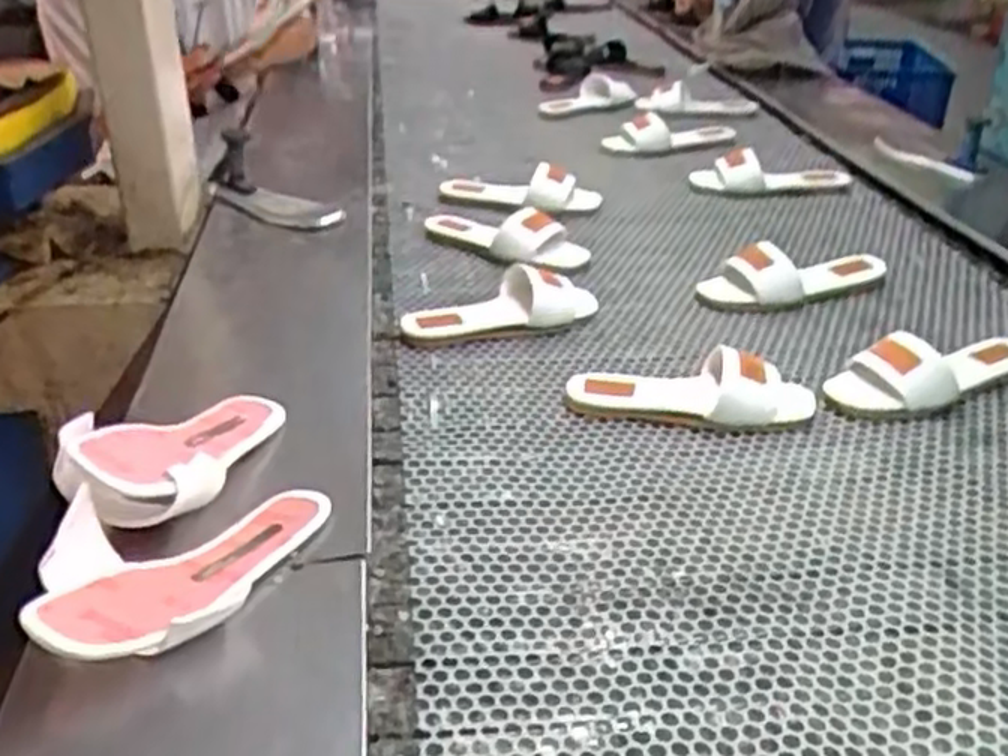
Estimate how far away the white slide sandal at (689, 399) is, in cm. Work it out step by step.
Edges: (566, 381), (815, 403)
Real size: about 26.2 cm
Size in pixels = sqrt((815 - 566)^2 + (403 - 381)^2) = 250 px
Focal length: about 1000 px
Distance = focal length * real size / size in pixels = 1000 * 26.2 / 250 = 104.8 cm
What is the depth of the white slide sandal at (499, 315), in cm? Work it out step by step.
Edges: (399, 320), (596, 297)
Real size: about 24.2 cm
Size in pixels = sqrt((596 - 399)^2 + (320 - 297)^2) = 198 px
Distance = focal length * real size / size in pixels = 1000 * 24.2 / 198 = 122.2 cm
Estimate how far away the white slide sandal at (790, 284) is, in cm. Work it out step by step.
Edges: (705, 279), (882, 279)
Real size: about 23.2 cm
Size in pixels = 882 - 705 = 177 px
Distance = focal length * real size / size in pixels = 1000 * 23.2 / 177 = 131.1 cm
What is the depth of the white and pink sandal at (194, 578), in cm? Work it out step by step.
Edges: (26, 635), (332, 505)
Real size: about 25.0 cm
Size in pixels = sqrt((332 - 26)^2 + (635 - 505)^2) = 332 px
Distance = focal length * real size / size in pixels = 1000 * 25.0 / 332 = 75.3 cm
